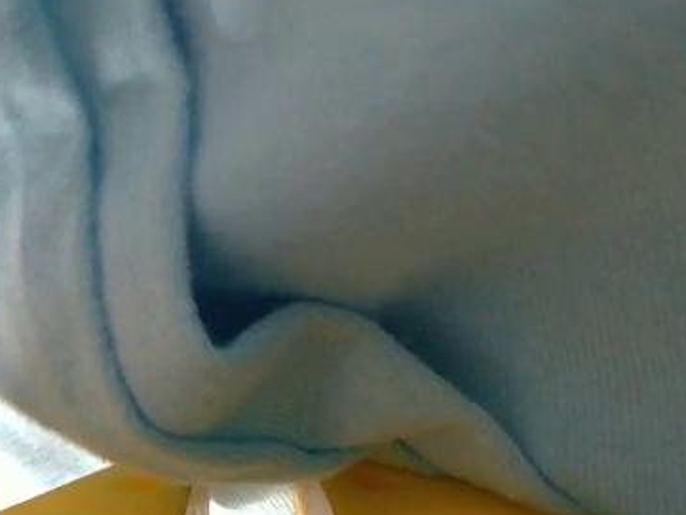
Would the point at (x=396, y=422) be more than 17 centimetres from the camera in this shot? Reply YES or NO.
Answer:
NO
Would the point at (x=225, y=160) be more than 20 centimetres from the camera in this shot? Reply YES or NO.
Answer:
NO
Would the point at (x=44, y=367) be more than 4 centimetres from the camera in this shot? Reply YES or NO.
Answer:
YES
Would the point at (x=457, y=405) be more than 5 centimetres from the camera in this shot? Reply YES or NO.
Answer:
YES
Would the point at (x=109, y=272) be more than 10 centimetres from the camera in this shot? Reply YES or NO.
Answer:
NO
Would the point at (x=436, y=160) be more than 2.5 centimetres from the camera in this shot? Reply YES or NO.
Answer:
YES
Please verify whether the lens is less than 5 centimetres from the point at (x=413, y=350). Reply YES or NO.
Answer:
NO
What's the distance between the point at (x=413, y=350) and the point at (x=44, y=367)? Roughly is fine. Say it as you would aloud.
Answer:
four centimetres
